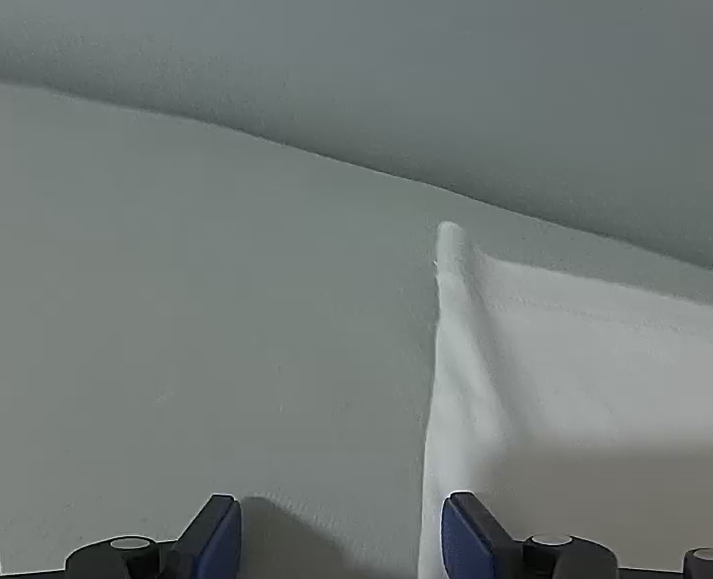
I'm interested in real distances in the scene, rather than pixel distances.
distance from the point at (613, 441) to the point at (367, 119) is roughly 16 cm
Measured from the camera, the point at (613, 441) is 19 cm away.
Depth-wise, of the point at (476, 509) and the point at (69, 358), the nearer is the point at (476, 509).
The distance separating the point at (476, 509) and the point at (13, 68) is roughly 28 cm.
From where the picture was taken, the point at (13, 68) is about 30 cm away.
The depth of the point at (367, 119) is 28 cm.
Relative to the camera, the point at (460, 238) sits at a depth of 24 cm.
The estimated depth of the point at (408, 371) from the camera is 20 cm.
